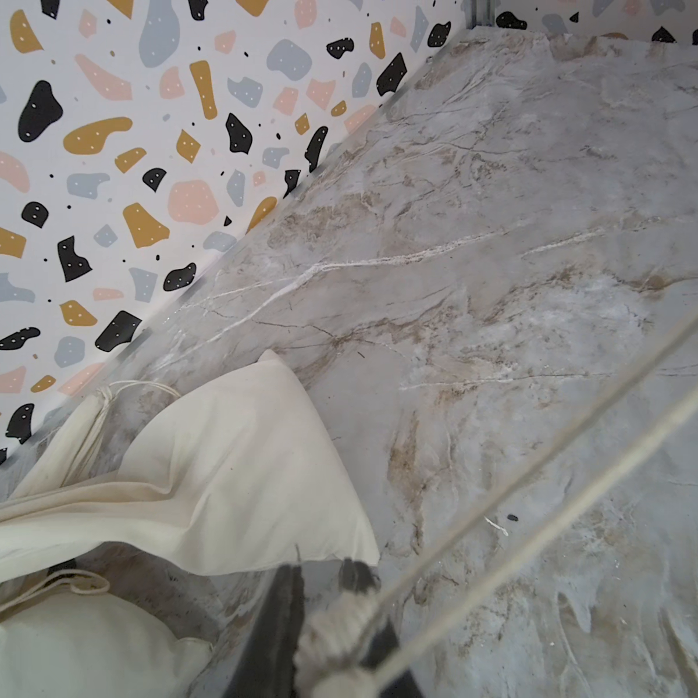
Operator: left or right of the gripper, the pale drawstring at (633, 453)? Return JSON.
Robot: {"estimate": "right"}
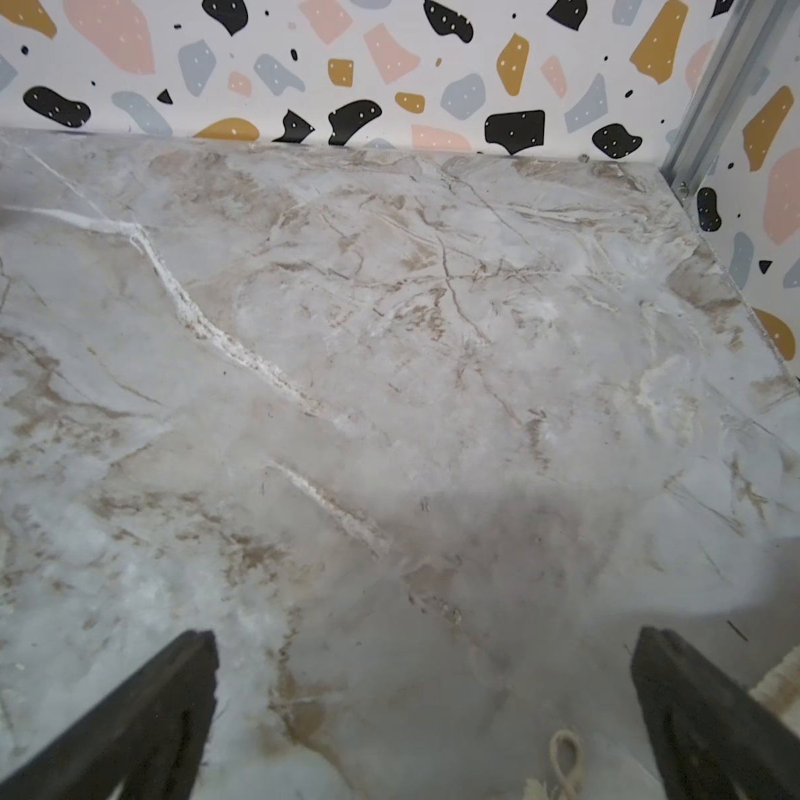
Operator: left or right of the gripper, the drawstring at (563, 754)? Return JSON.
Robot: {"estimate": "right"}
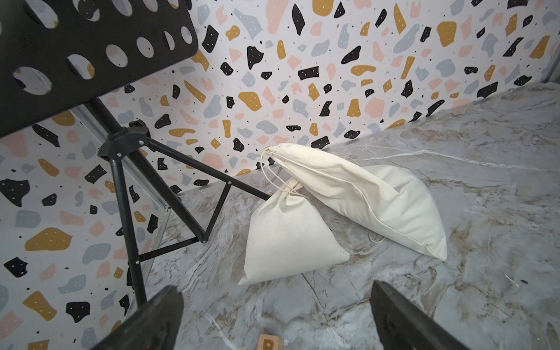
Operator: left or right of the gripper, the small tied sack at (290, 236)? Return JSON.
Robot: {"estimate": "right"}
